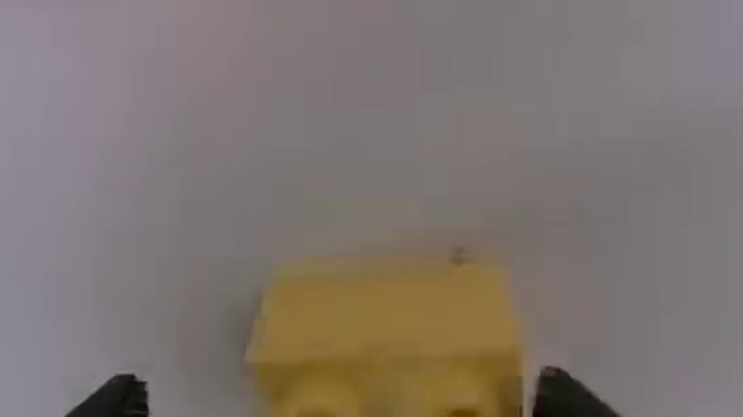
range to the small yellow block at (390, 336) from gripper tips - 17 millimeters
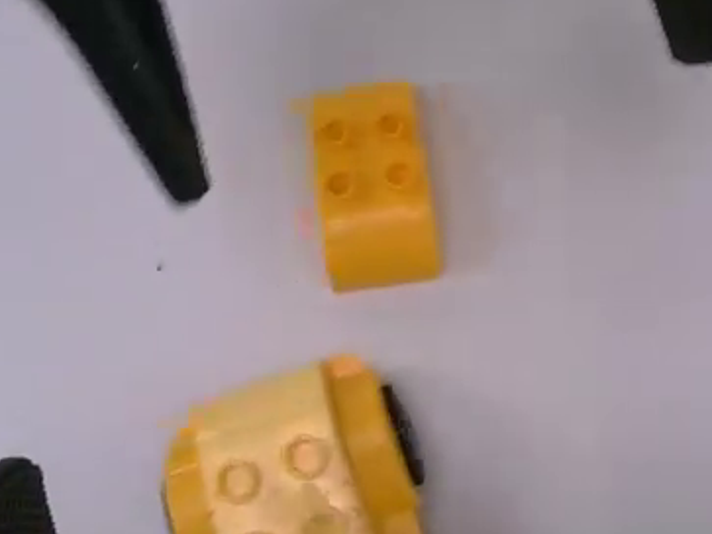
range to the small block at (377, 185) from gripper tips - 125 millimeters
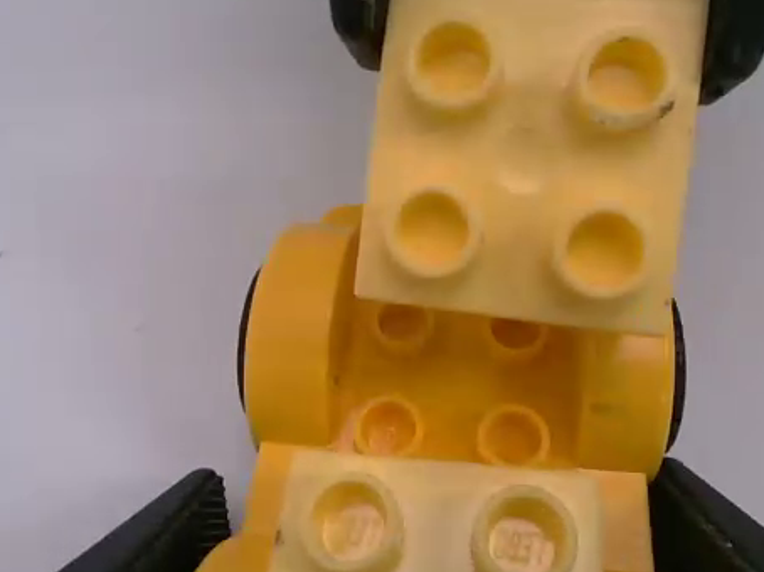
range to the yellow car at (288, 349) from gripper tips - 33 millimeters
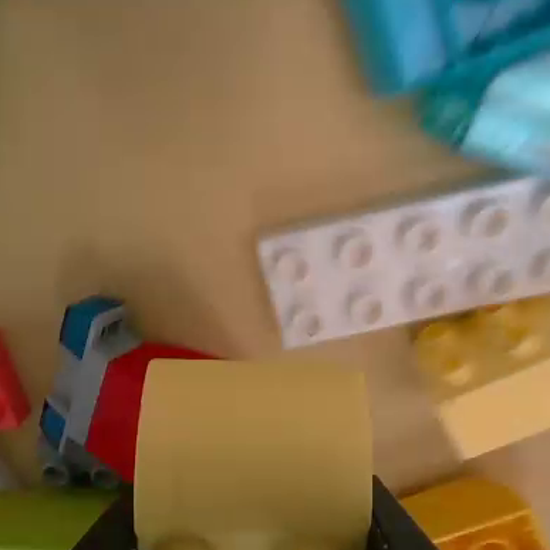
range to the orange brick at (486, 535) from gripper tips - 114 millimeters
